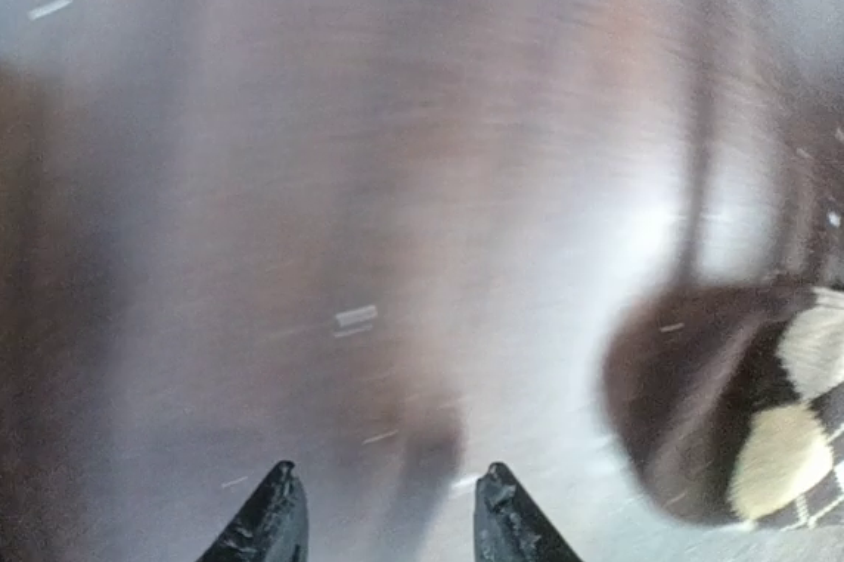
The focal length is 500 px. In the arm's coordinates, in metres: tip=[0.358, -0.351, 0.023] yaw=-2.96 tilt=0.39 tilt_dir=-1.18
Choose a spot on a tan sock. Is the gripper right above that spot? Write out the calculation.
Tan sock: at (785, 429)
Where the gripper would land: (395, 456)
Error right in the picture ≈ 0.107 m
Error up in the picture ≈ -0.001 m
Picture right, in the arm's axes = (cos(yaw), sin(yaw)) = (cos(-2.96), sin(-2.96)) = (-0.984, -0.181)
Picture up, in the arm's axes = (-sin(yaw), cos(yaw)) = (0.181, -0.984)
Move = error right * picture right + error up * picture up = 0.107 * (-0.984, -0.181) + (-0.001) * (0.181, -0.984) = (-0.105, -0.018) m
Target = tip + move = (0.358, -0.351) + (-0.105, -0.018) = (0.253, -0.369) m
Distance to move = sqrt((-0.105)^2 + (-0.018)^2) = 0.107 m
Lined up (within 0.02 m)? 0.107 >= 0.02, so no
